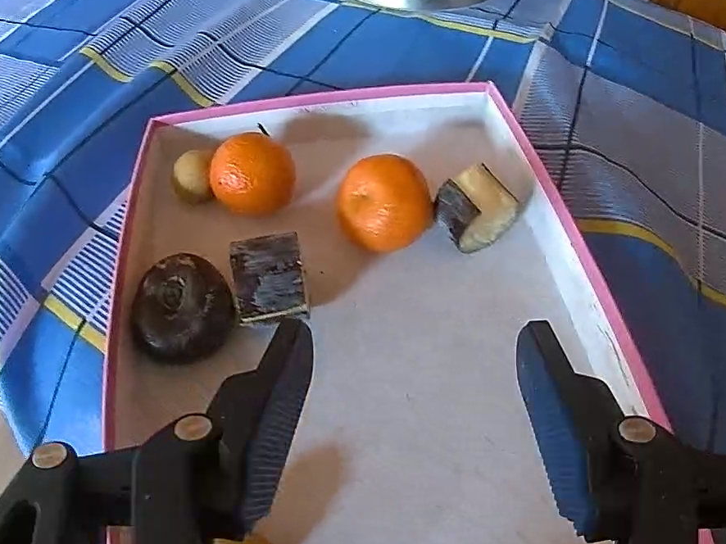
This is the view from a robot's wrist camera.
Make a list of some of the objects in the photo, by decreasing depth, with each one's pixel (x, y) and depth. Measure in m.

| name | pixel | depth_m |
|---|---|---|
| small brown potato | [190, 179] | 0.221 |
| eggplant chunk | [473, 206] | 0.208 |
| eggplant chunk | [267, 271] | 0.175 |
| dark purple round vegetable | [183, 307] | 0.173 |

